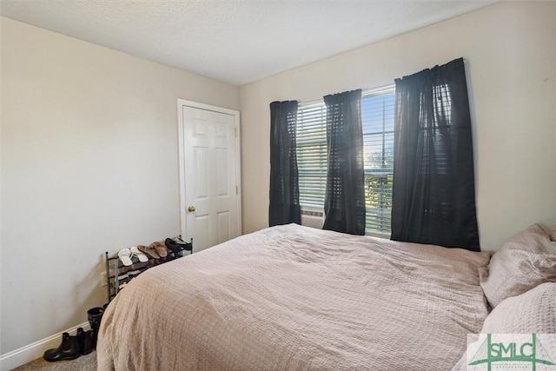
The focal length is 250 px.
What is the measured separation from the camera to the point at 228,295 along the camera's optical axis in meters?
1.24

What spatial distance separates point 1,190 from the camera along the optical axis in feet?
5.93

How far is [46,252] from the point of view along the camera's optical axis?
6.59 feet

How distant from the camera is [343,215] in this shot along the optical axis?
8.49 feet

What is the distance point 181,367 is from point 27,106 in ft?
7.13

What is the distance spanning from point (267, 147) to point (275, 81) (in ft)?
2.66

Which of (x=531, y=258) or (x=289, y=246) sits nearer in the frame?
(x=531, y=258)

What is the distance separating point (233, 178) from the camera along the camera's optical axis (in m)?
3.45

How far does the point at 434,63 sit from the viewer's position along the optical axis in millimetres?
2068

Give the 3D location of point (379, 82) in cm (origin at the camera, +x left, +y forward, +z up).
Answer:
(-93, 235, 95)

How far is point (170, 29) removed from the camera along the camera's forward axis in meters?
2.05

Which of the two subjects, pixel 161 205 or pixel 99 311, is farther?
pixel 161 205

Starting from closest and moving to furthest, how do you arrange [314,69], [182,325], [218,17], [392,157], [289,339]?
1. [289,339]
2. [182,325]
3. [218,17]
4. [392,157]
5. [314,69]

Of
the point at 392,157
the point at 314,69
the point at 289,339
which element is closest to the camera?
the point at 289,339

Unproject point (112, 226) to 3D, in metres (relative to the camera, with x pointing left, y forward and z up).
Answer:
(1.54, 2.37, -0.38)

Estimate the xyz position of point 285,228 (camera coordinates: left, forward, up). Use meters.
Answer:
(-0.07, 2.53, -0.42)

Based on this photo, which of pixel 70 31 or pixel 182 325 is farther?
pixel 70 31

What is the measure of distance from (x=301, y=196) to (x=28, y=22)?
9.06ft

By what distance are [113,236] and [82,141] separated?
0.89 metres

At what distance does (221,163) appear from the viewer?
3.31 m

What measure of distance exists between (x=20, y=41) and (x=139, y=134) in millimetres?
1006

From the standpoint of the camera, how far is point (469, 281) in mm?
1406

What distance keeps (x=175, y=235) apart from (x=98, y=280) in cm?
78
